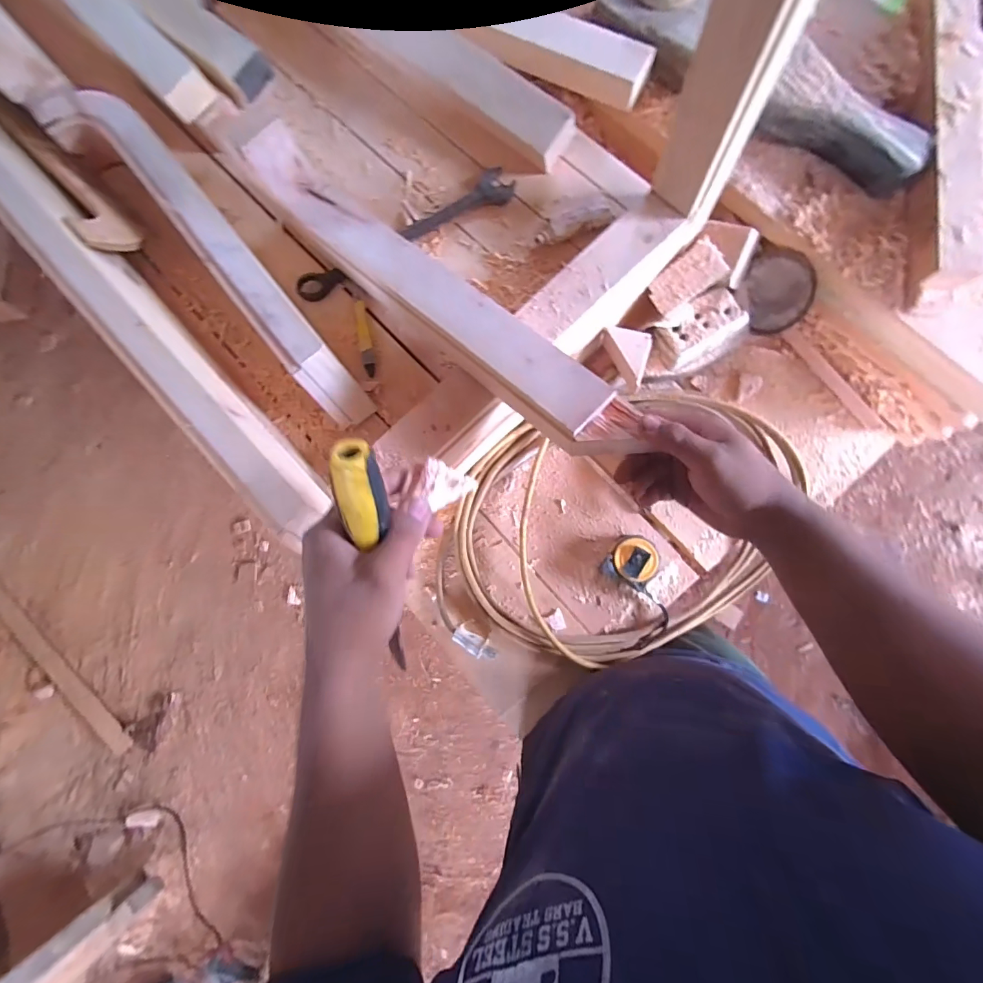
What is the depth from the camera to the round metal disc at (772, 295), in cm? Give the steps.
Edge pixels: (769, 244), (769, 335)
Real size across the line of sight ≈ 11.5 cm
Size in pixels = 335 - 244 = 91 px
Focal length ≈ 430 px
Distance from the camera = focal length · real size / size in pixels = 430 · 11.5 / 91 = 54.3 cm
